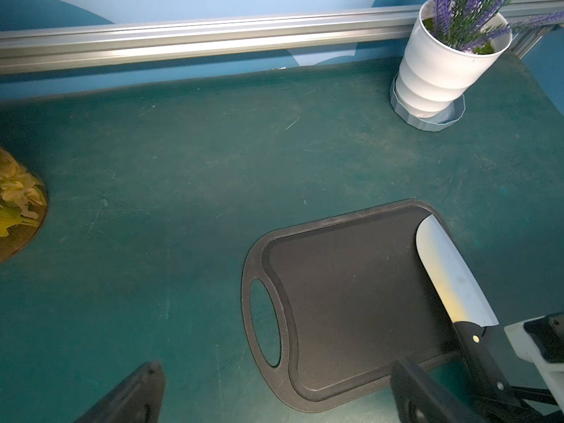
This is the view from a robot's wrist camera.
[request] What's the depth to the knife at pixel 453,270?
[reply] 309 millimetres.
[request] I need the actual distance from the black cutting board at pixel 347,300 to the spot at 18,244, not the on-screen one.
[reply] 401 millimetres.
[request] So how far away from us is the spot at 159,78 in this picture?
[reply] 393 millimetres.
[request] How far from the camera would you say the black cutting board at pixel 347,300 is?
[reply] 293 millimetres.
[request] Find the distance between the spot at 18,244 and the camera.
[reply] 273 millimetres.
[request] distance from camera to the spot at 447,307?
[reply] 291 millimetres.
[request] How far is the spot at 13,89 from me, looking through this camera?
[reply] 349 millimetres.
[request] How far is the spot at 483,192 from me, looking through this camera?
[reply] 378 millimetres.
